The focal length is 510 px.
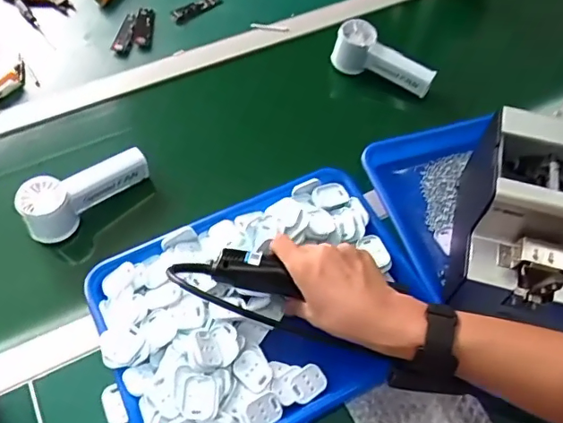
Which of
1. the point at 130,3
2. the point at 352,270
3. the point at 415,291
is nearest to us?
the point at 352,270

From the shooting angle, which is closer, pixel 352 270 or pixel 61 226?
pixel 352 270

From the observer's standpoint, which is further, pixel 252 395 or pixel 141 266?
pixel 141 266

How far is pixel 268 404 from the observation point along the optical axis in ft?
1.638

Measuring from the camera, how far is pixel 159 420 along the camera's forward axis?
47.5 cm

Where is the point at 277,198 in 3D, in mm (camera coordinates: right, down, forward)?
(-4, -16, 611)

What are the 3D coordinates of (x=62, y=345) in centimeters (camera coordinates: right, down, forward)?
(-22.7, 13.9, 52.9)

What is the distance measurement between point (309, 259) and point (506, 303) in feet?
0.695

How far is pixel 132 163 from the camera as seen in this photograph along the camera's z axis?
0.619m

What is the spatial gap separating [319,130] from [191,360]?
0.538m

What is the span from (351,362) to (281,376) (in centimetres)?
7.3

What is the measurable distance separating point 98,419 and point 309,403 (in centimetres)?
21.0

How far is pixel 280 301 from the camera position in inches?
21.64

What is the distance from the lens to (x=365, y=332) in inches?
17.90

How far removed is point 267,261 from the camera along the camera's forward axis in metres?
0.524

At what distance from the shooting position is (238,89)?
860 mm

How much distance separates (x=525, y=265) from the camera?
1.614 ft

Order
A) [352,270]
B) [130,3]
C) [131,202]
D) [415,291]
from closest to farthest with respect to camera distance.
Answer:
1. [352,270]
2. [415,291]
3. [131,202]
4. [130,3]

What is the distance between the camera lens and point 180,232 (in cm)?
57.9

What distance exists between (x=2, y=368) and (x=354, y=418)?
0.360m

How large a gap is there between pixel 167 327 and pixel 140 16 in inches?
19.88

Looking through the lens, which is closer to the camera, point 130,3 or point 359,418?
point 359,418

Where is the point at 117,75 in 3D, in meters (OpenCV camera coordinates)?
(-0.253, -0.210, 0.788)
